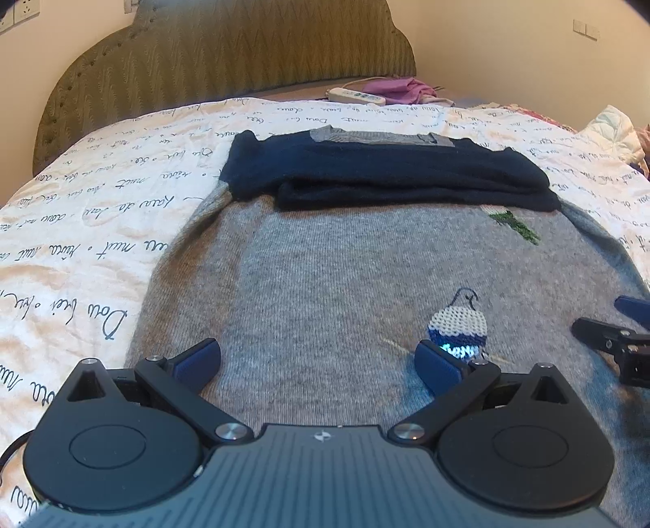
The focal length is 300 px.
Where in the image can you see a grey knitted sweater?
(325, 293)

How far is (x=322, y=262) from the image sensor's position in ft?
0.60

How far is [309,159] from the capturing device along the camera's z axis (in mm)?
267

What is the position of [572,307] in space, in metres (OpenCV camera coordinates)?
(0.174, 0.024, 0.154)

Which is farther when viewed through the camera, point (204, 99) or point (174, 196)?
point (204, 99)

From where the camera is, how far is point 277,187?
0.775 feet

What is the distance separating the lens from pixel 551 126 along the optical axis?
0.48 meters

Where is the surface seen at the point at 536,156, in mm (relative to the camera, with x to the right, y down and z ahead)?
(371, -199, 390)

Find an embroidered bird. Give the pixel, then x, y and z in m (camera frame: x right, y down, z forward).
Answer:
(457, 325), at (0.074, 0.028, 0.149)

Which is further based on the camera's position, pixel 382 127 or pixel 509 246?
pixel 382 127

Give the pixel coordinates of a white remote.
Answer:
(358, 96)

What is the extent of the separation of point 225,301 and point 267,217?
0.276 feet

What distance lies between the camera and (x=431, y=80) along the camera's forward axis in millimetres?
1634

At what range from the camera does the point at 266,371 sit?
129 millimetres

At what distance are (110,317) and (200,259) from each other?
0.07 metres

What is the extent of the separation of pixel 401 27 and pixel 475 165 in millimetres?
1809

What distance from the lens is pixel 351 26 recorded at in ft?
3.53

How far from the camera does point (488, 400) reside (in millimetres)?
80

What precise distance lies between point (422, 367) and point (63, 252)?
28.5 cm

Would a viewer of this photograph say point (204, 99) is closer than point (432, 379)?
No
